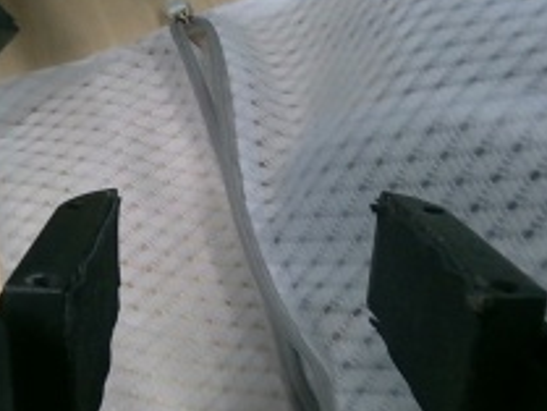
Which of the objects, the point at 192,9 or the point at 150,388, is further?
the point at 192,9

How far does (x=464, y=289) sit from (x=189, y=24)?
16.6 cm

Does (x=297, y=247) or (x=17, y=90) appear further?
(x=17, y=90)

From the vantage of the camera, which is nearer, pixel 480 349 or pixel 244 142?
pixel 480 349

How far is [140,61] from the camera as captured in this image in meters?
0.206

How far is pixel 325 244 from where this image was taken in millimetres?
158

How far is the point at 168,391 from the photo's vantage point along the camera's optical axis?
15.2 centimetres

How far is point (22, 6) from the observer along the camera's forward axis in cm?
22.1

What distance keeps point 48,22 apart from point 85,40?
20 mm

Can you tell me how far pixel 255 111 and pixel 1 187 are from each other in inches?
3.48

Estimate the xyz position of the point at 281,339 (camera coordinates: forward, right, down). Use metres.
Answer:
(0.155, 0.001, 0.036)

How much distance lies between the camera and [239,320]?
161 millimetres

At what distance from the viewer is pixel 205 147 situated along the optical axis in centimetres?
18.8

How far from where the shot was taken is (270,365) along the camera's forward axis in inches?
6.09

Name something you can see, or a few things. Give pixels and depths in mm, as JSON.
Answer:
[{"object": "zipper", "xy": [252, 231], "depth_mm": 164}]

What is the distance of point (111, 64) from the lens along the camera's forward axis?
206mm

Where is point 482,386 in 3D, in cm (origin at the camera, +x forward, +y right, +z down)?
(7.7, 2.6, 2.3)
